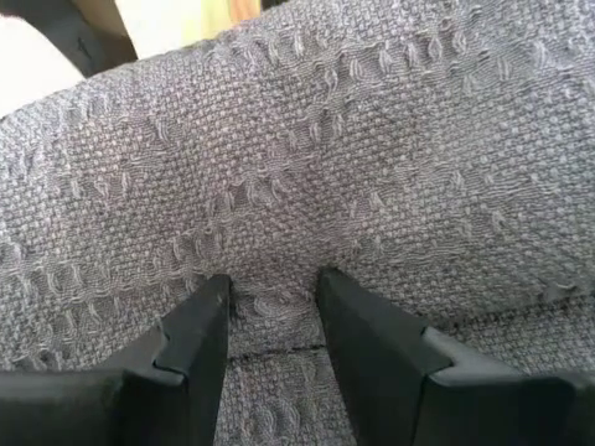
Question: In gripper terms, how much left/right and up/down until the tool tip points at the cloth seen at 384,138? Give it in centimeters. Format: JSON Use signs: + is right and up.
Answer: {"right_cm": 2.7, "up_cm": 4.1}

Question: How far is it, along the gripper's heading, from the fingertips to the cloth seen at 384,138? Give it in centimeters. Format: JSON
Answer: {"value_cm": 1.0}

